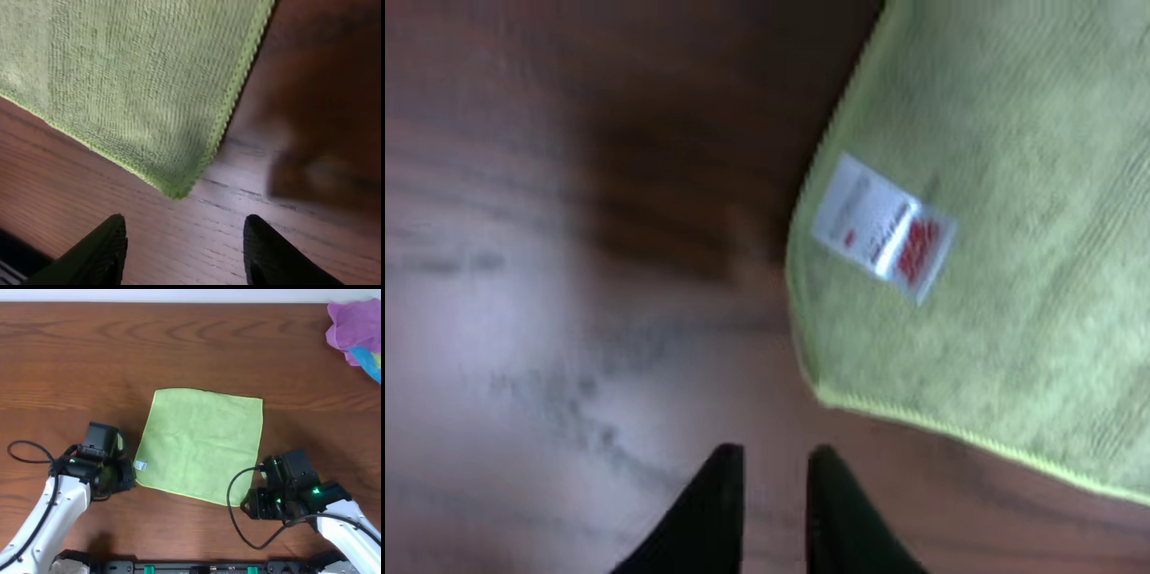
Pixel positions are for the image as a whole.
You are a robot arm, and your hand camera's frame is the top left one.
In the left-right direction, the cloth at (113, 71) is displaced from the claw by 3 cm left.
The gripper's remaining advance to be level with the cloth at (113, 71) is 5 cm.
According to the wrist camera, the cloth at (113, 71) sits relative to the claw's center line at 5 cm up.
